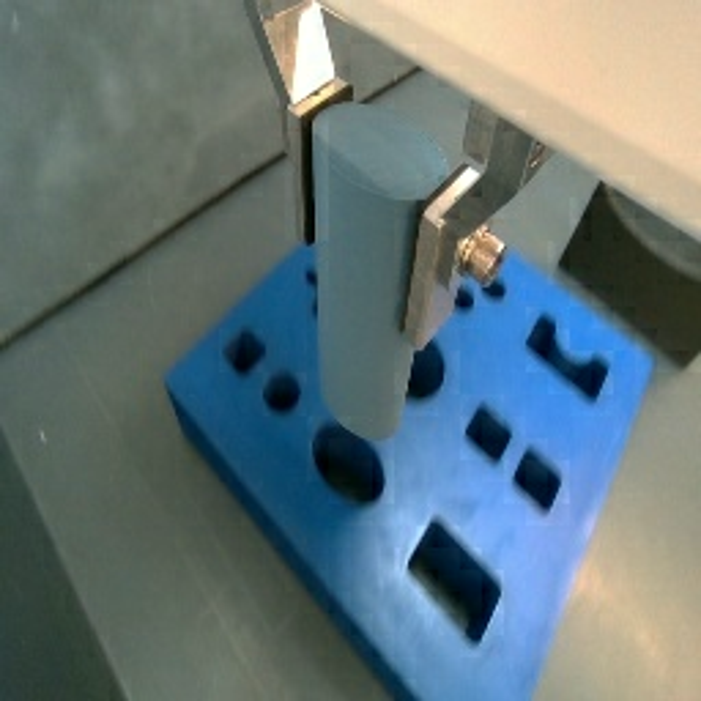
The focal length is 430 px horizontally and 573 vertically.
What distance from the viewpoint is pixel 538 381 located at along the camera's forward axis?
273 mm

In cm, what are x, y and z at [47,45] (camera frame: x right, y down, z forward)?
(-21.5, -16.9, 31.1)

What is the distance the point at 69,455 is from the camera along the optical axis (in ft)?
0.924

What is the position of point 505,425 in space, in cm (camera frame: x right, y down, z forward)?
(9.9, 3.3, 25.9)

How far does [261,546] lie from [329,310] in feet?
0.518

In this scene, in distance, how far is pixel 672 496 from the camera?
0.297m

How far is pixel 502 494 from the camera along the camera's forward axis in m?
0.238

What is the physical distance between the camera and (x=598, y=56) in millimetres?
62

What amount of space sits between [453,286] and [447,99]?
1.434 ft

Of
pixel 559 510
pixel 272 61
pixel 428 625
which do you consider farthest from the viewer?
pixel 559 510

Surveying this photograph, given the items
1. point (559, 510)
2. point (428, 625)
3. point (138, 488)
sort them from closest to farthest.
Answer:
point (428, 625), point (559, 510), point (138, 488)

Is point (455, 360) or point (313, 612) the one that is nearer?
point (313, 612)

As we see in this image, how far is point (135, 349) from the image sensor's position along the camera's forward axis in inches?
12.65

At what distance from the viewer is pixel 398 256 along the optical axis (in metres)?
0.127

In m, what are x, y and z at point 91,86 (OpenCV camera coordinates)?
(-0.194, -0.156, 0.329)

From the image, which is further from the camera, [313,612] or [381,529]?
[313,612]

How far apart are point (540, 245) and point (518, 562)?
0.257m

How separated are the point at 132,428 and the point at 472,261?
0.849 ft

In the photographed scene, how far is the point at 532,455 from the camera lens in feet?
0.831

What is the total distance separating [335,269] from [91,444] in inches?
9.14

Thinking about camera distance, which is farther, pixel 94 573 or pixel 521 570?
pixel 94 573

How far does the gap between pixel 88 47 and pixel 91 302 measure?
14.6 cm

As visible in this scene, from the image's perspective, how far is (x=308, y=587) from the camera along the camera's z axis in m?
0.246
